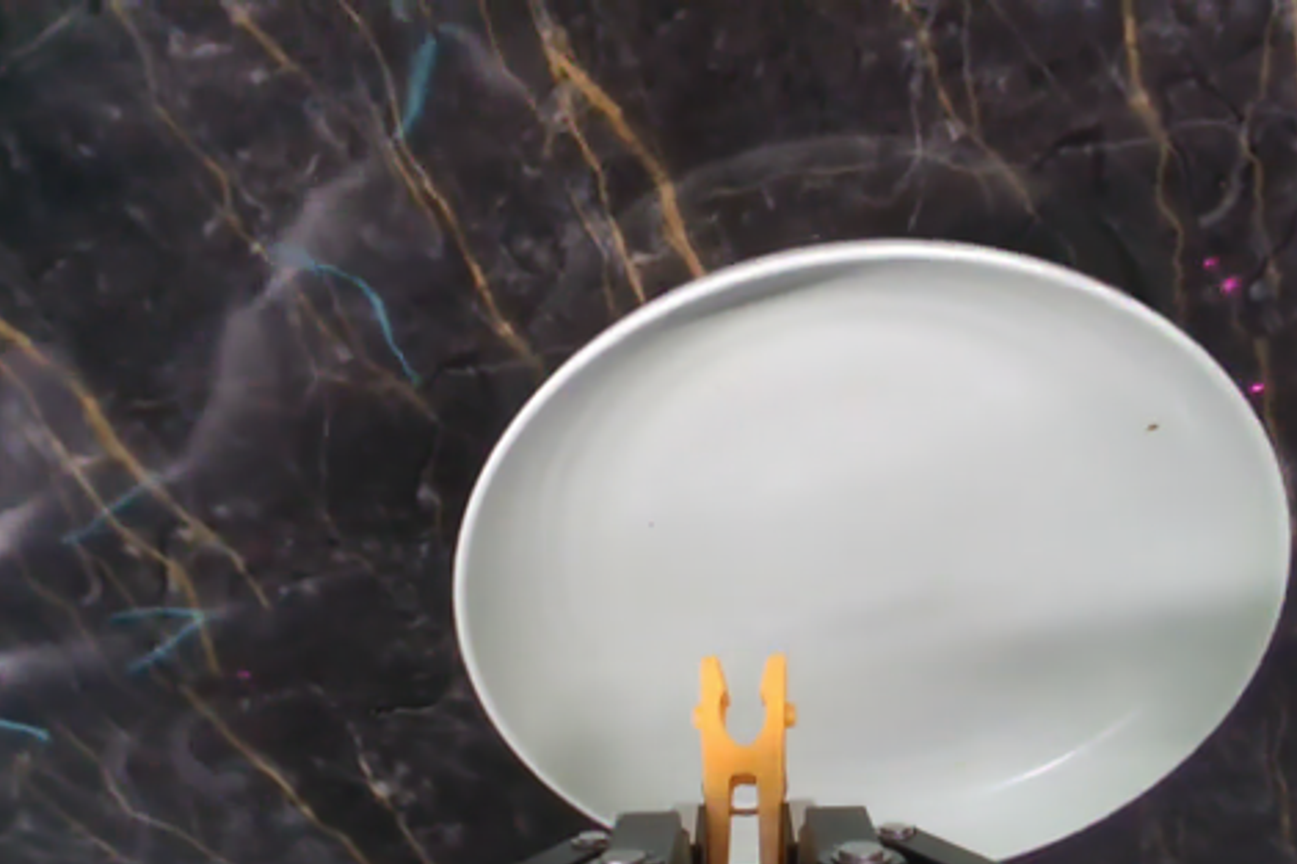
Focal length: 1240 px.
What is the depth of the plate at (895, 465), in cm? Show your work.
Real span ≈ 19.0 cm
Opposite edges: (470, 504), (1283, 579)
Apparent span = sqrt((1283 - 470)^2 + (579 - 504)^2) = 816 px
Distance from the camera = focal length * real span / apparent span = 1240 * 19.0 / 816 = 28.9 cm
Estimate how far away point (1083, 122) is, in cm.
26.1
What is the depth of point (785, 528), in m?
0.315
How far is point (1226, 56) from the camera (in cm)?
25.4
